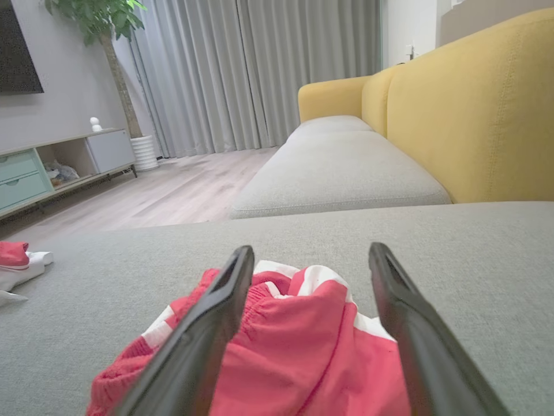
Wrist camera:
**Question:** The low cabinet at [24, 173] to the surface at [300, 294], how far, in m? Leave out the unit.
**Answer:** 2.54

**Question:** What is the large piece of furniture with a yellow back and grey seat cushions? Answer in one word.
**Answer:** Sofa

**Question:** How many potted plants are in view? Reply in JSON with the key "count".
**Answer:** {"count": 1}

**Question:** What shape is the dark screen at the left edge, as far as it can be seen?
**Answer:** The visible part is flat with straight edges, like the corner of a rectangle.

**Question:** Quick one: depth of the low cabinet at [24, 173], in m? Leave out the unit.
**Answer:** 2.07

